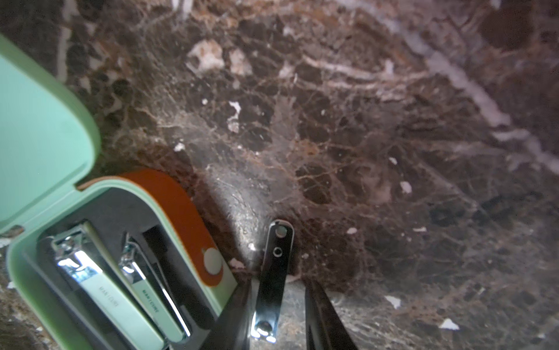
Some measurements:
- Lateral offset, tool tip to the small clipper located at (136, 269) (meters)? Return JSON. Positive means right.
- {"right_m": -0.07}
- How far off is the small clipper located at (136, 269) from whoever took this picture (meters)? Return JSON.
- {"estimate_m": 0.10}
